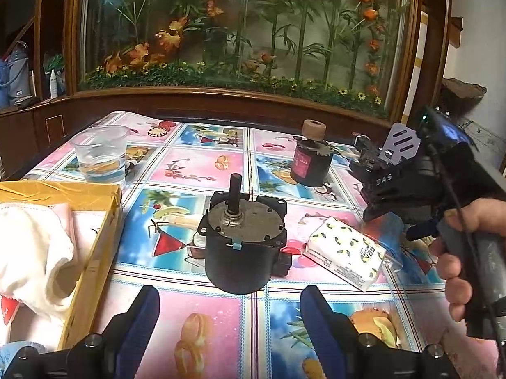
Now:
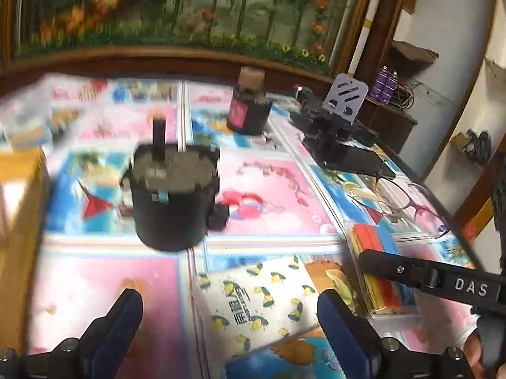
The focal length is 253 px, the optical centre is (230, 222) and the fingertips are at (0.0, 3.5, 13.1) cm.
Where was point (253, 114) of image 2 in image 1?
[315, 165]
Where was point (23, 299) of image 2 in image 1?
[93, 318]
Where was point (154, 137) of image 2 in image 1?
[231, 189]
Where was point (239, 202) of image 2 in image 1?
[300, 251]
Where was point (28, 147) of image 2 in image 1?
[102, 179]
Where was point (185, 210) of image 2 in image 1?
[254, 257]
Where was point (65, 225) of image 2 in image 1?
[138, 257]
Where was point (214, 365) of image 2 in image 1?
out of view
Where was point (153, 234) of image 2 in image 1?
[222, 276]
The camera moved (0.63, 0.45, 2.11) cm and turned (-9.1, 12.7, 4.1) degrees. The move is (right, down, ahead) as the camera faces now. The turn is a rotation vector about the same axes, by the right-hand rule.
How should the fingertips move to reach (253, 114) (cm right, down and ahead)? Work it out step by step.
Match in image 1: (315, 165)
Lens distortion: small
With the camera's turn undone = (315, 165) rotated by (9.1, -12.7, -4.1) degrees = (253, 120)
Disparity in y = 120 − 114 = 6 px, too small to triangulate
Depth by eye ≈ 32.0 cm
Right of the camera ≈ 3.1 cm
Down from the camera ≈ -14.6 cm
Offset = (right, down, depth) − fingertips = (3.1, -14.6, 32.0) − (0.0, 3.5, 13.1) = (3.1, -18.1, 18.9) cm
Would closing now pinch that exact spot? no
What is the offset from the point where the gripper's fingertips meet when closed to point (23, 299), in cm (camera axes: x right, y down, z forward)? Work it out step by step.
Match in image 1: (93, 318)
Lens distortion: too large to triangulate
Depth by eye ≈ 11.6 cm
Right of the camera ≈ -13.3 cm
Down from the camera ≈ 5.0 cm
Offset = (right, down, depth) − fingertips = (-13.3, 5.0, 11.6) − (0.0, 3.5, 13.1) = (-13.3, 1.5, -1.5) cm
Would closing now pinch that exact spot? no
